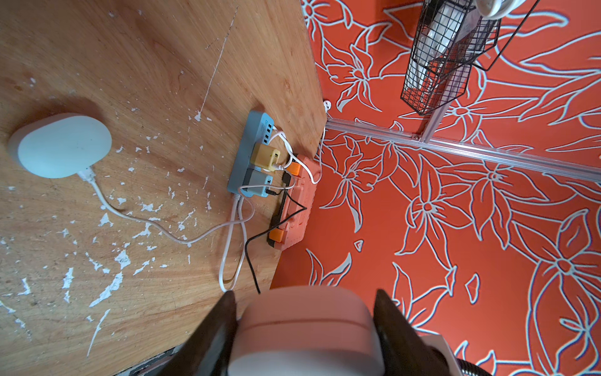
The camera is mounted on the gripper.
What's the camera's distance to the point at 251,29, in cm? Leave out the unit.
36.8
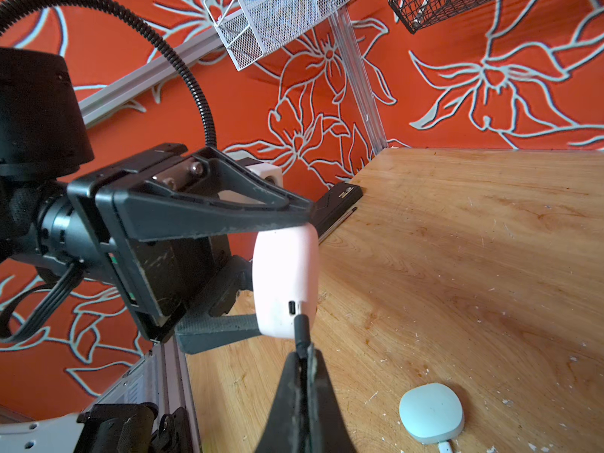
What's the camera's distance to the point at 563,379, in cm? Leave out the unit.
24.1
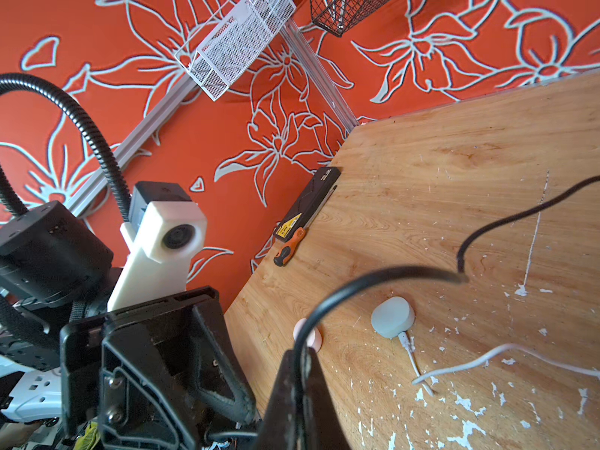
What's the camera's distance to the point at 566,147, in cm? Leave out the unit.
35.3
